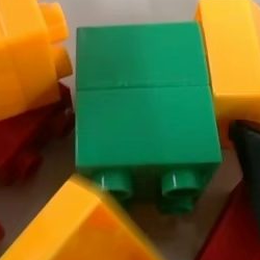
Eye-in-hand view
Question: Is the green block located at (147, 103) more distant from the camera than 70 millimetres? Answer yes or no.
Answer: Yes

Question: Estimate the distance from the camera to the point at (214, 46).
Answer: 106 millimetres

Question: Camera distance of the point at (231, 227)?
Answer: 100 millimetres

Question: I need to know which is nearer the camera, the point at (108, 134) or the point at (214, 215).
Answer: The point at (108, 134)

Question: What's the camera's distance to the point at (242, 193)?
Answer: 103 millimetres

